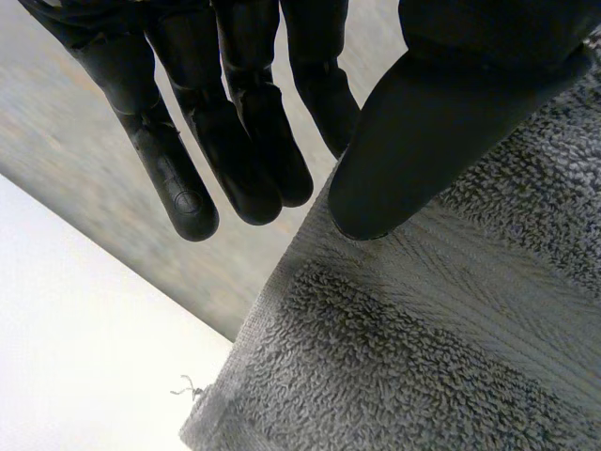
> how far is point (x=135, y=381) from point (x=127, y=265) in real life
I need it in cm.
21.7 cm
> how far is point (x=115, y=155) from point (x=214, y=355) in real life
I need it in cm.
41.9 cm
> how far is point (x=153, y=379) from point (x=280, y=236) in real life
I need it in cm.
35.6 cm
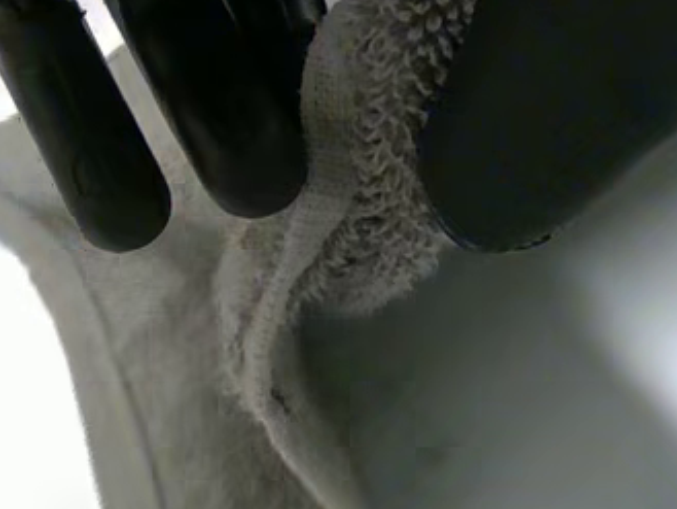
> how far is point (x=610, y=431) from point (x=587, y=464) in real life
I need it in cm.
1.0 cm
> how far is point (x=56, y=499) from point (x=599, y=456) in real life
I need it in cm.
16.8 cm
